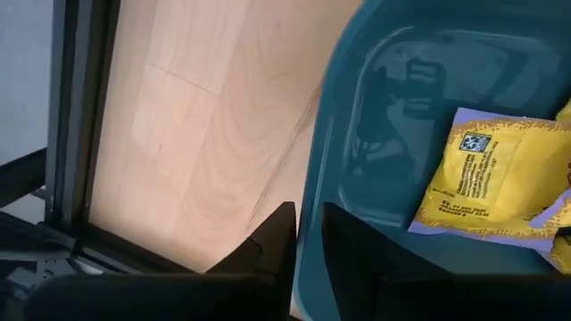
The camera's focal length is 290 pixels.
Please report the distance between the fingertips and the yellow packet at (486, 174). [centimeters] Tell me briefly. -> The distance from the fingertips to the yellow packet at (486, 174) is 9.5 cm.
